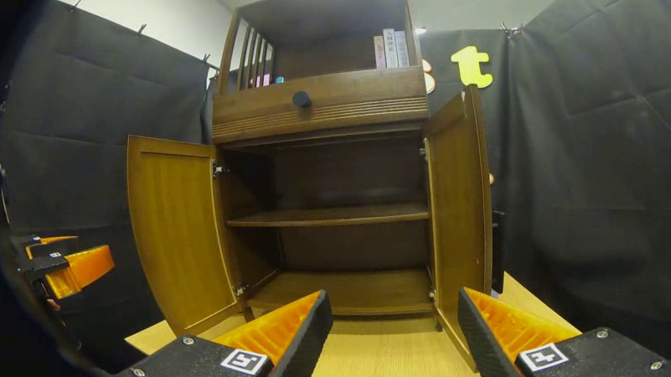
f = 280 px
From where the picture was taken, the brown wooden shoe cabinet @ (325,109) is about 57.6 cm away.
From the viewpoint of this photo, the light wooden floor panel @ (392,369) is 45.0 cm away.
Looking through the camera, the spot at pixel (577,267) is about 60.8 cm away.
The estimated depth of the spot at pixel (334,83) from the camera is 57.7 cm.
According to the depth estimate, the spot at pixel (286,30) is 82.2 cm from the camera.
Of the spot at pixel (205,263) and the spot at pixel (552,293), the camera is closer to the spot at pixel (205,263).
